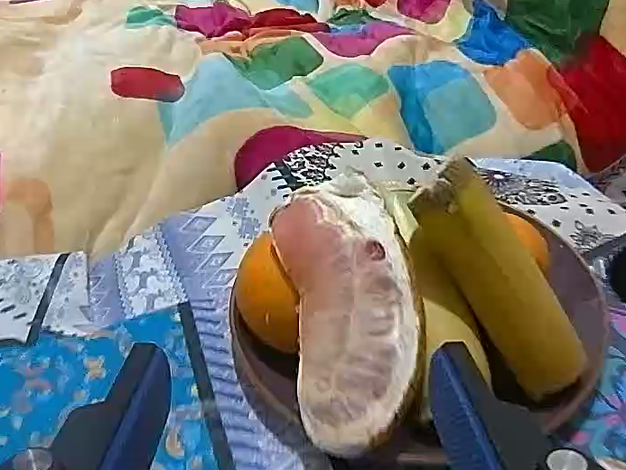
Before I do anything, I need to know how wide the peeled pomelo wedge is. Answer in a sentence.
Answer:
The real-world width of the peeled pomelo wedge is close to 49 millimeters.
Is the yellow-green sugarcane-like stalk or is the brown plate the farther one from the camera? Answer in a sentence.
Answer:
Between the yellow-green sugarcane-like stalk and the brown plate, the more distant from the lens is the brown plate.
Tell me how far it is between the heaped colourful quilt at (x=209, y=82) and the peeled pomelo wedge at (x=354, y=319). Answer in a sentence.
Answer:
The actual distance between the heaped colourful quilt and the peeled pomelo wedge is close to 384 millimeters.
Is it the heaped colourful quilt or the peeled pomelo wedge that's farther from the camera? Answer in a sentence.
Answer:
Of the pair the heaped colourful quilt and the peeled pomelo wedge, the one farther out is the heaped colourful quilt.
